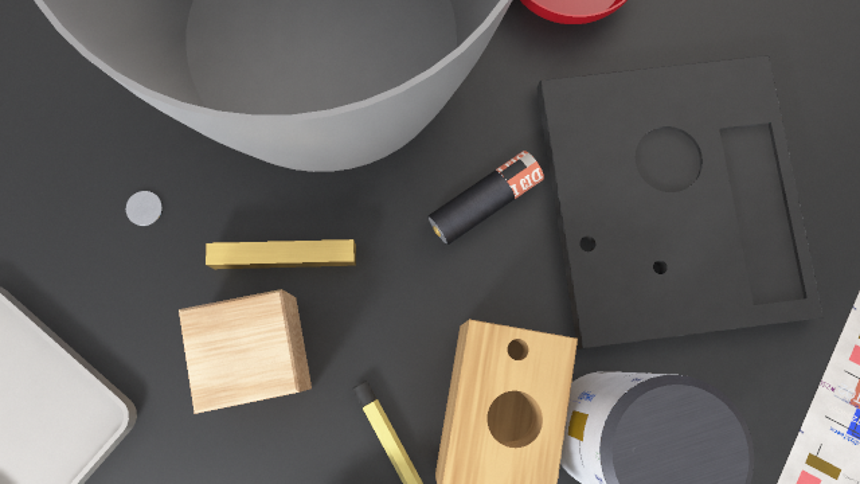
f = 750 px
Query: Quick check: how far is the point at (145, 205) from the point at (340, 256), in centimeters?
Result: 12.3 cm.
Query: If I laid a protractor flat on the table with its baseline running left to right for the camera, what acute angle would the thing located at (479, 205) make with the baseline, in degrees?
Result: 35 deg.
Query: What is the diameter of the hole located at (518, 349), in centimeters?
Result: 1.1 cm.
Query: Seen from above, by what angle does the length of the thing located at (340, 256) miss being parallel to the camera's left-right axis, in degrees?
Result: 2 deg.
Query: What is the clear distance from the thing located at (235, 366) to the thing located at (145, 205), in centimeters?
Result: 6.4 cm.
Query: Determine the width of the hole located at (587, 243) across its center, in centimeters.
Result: 0.9 cm.
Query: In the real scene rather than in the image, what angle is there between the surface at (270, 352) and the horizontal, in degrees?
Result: 0 deg.
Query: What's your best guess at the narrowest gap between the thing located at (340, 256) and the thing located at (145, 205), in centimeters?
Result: 3.8 cm.
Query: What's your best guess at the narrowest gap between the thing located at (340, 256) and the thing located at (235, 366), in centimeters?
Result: 1.8 cm.
